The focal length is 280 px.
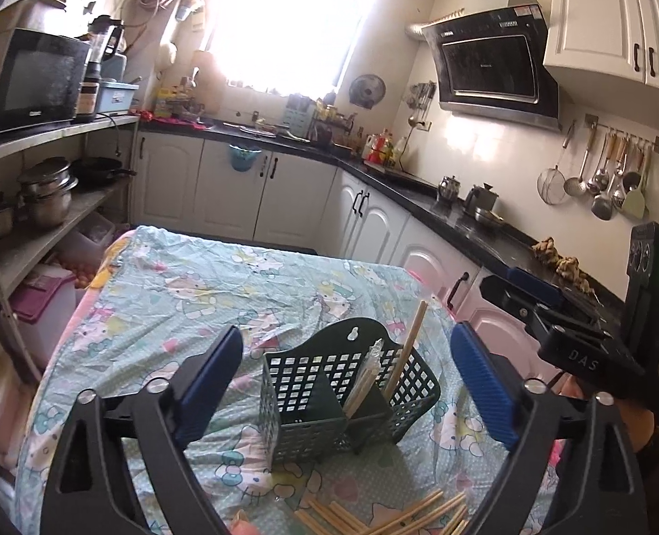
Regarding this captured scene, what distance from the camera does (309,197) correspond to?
172.8cm

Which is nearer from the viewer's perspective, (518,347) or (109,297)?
(109,297)

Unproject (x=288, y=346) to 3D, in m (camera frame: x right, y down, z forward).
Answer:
(-0.063, 0.122, 0.422)

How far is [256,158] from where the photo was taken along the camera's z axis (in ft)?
4.825

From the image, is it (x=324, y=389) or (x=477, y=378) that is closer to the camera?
(x=477, y=378)

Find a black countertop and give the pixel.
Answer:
(458, 219)

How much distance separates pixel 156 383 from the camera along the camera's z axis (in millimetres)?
76

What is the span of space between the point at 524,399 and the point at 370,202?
1279mm

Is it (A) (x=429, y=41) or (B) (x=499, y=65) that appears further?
(A) (x=429, y=41)

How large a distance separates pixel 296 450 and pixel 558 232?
1.219 meters

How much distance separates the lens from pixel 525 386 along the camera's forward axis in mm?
69

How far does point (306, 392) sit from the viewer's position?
0.299m

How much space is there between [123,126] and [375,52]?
192.5cm

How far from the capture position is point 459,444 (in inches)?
12.60

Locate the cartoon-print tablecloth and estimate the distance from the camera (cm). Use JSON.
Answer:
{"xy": [215, 284], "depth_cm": 50.0}

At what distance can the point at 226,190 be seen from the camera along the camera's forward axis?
1.545 m

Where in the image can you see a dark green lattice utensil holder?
(343, 389)

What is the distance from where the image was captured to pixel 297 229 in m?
1.824

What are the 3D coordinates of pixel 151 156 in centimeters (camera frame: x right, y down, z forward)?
(-102.7, -61.8, 128.8)

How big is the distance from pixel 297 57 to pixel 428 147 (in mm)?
1237
